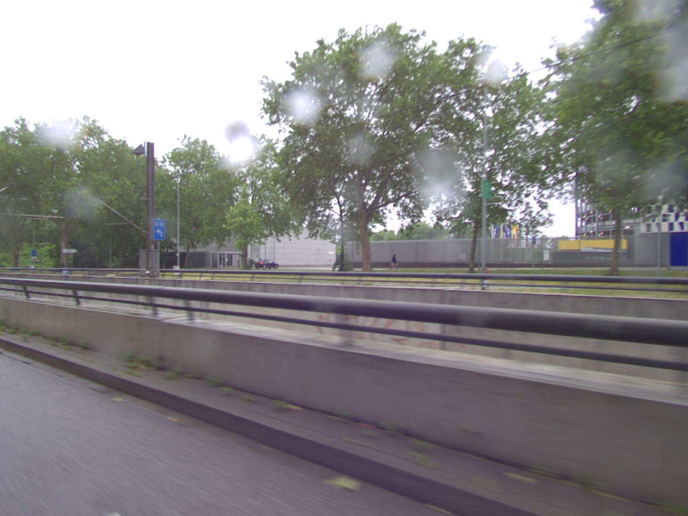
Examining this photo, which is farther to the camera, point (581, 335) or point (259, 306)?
point (259, 306)

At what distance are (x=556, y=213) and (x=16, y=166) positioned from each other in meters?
59.0

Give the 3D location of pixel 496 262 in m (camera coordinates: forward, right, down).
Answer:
(50.82, 16.47, 0.45)

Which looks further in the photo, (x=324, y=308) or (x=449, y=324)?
(x=324, y=308)

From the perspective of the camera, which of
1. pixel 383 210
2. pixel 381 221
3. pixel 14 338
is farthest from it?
pixel 381 221

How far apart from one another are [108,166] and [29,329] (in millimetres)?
59129

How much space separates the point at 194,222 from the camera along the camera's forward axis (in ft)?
208

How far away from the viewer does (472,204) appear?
130 feet

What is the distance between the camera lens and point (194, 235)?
6332cm

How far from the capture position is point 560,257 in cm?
4692

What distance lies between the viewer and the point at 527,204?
125ft

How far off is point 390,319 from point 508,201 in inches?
1238

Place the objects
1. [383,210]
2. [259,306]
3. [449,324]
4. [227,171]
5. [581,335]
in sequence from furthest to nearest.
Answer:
[227,171], [383,210], [259,306], [449,324], [581,335]

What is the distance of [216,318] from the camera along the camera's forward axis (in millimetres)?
17688

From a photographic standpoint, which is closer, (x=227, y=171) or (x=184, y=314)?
(x=184, y=314)

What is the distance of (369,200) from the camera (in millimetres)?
47524

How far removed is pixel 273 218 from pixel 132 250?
28292 mm

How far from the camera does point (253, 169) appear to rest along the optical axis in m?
54.6

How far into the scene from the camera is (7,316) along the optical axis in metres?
9.27

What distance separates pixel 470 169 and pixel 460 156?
6.10 m

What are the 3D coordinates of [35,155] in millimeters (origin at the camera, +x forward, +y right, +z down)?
(51292, -35262, -11355)

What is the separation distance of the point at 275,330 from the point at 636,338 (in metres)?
10.1

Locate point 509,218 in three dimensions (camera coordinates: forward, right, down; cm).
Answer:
(4130, 1447, -340)
